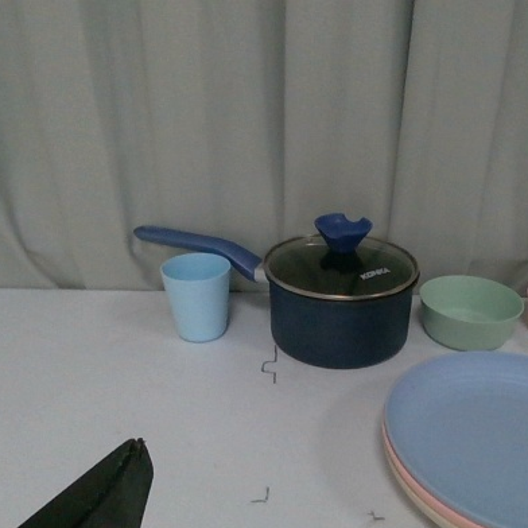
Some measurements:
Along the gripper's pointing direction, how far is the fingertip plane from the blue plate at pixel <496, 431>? The fingertips would draw level with the blue plate at pixel <496, 431> after a forward move of 0.288 metres.
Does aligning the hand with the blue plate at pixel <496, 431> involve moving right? Yes.
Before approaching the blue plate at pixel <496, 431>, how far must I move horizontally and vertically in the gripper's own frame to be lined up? To line the gripper up with the blue plate at pixel <496, 431> in its own frame, it should move 0.157 metres to the right and 0.245 metres down.
